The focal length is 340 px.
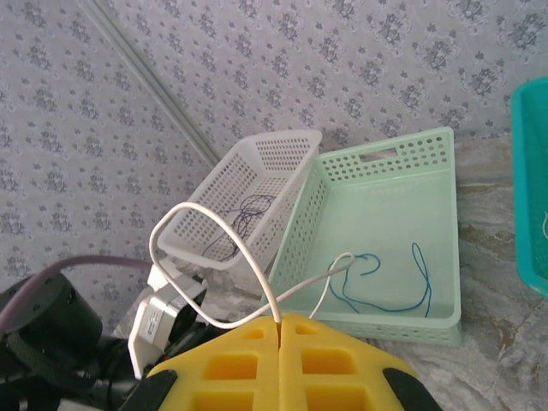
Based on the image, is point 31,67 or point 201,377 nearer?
point 201,377

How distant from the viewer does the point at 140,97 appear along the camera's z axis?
863 mm

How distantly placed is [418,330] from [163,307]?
29.5 centimetres

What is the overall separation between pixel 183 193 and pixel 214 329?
71.7 cm

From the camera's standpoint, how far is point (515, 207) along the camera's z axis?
358 millimetres

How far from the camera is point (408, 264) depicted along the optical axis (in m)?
0.492

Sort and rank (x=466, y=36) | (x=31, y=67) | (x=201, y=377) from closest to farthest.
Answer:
1. (x=201, y=377)
2. (x=466, y=36)
3. (x=31, y=67)

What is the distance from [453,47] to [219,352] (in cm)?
60.4

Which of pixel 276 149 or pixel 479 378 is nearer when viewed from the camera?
pixel 479 378

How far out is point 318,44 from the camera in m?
0.613

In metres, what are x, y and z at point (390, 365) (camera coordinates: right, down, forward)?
(0.022, 0.031, 0.064)

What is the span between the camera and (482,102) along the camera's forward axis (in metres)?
0.564

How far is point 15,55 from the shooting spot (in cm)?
66.3

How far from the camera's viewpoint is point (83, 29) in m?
0.756

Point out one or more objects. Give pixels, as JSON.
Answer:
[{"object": "white cable", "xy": [199, 210]}]

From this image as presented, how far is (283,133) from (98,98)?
0.447 meters

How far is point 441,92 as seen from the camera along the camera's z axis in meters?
0.583

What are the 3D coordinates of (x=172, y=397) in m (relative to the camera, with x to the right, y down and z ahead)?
(-0.017, 0.032, 0.056)
